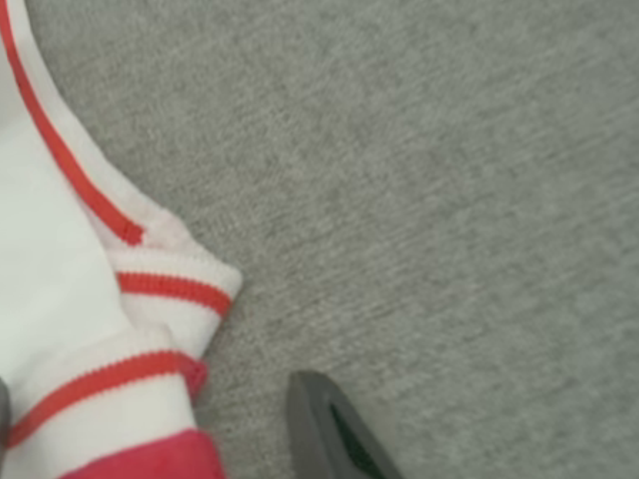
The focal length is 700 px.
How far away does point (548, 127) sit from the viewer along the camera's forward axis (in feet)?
0.390

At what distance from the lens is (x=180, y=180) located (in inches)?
4.86

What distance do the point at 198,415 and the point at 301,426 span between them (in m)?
0.016

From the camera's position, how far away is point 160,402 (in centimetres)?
9.3

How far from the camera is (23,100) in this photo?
13.5 cm

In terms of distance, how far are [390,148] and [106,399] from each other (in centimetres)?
6.0

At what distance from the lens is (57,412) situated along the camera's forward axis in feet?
0.304

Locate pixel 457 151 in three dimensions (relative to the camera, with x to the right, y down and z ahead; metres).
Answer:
(0.020, -0.013, 0.119)

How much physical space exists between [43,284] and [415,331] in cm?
5.6

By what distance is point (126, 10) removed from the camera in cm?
15.3

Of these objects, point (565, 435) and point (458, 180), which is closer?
point (565, 435)

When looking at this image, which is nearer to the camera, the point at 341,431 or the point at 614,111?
the point at 341,431

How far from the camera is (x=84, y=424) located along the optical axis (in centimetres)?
9.1

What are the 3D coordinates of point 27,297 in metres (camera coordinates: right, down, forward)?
(-0.046, 0.009, 0.106)

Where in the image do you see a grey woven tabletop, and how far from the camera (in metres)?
(635, 187), 0.112 metres

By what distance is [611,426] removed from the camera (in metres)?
0.094

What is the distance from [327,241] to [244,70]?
4.2cm

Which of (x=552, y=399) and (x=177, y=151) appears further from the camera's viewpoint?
(x=177, y=151)
